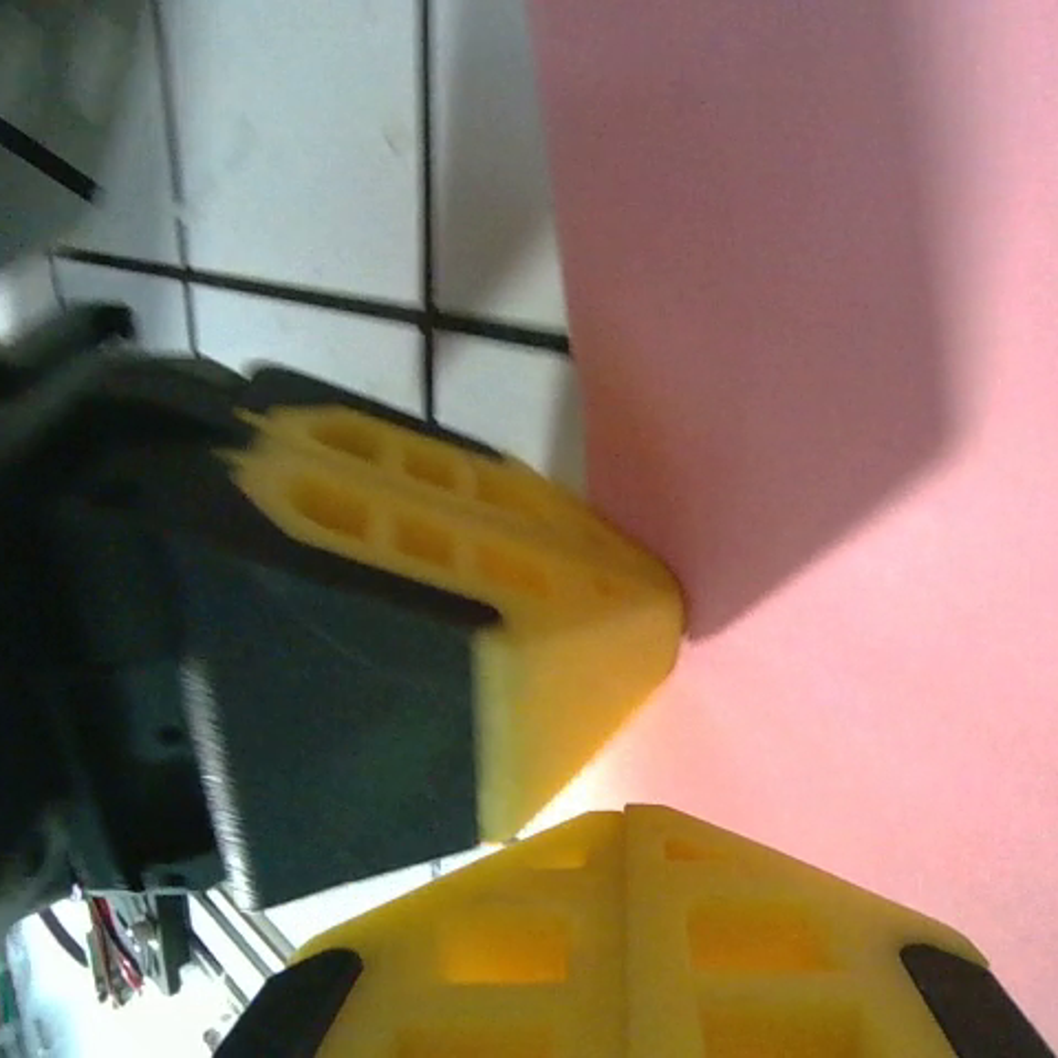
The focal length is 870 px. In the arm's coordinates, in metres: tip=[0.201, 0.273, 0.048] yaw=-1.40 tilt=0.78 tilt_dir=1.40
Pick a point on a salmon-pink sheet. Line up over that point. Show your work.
Salmon-pink sheet: pixel (940, 276)
Spot straight below the gripper: (808, 740)
Error right in the image ≈ 0.015 m
Error up in the image ≈ 0.060 m
Image right, in the arm's axes = (cos(yaw), sin(yaw)) = (cos(-1.40), sin(-1.40)) = (0.170, -0.985)
Image up, in the arm's axes = (-sin(yaw), cos(yaw)) = (0.985, 0.170)
Move = error right · image right + error up · image up = 0.015 · (0.170, -0.985) + 0.060 · (0.985, 0.170) = (0.062, -0.005) m
New position = tip + move = (0.201, 0.273) + (0.062, -0.005) = (0.263, 0.268) m
Length of the move = √(0.062² + (-0.005)²) = 0.062 m
Lined up to begin with (within 0.02 m)? 0.062 ≥ 0.02, so no
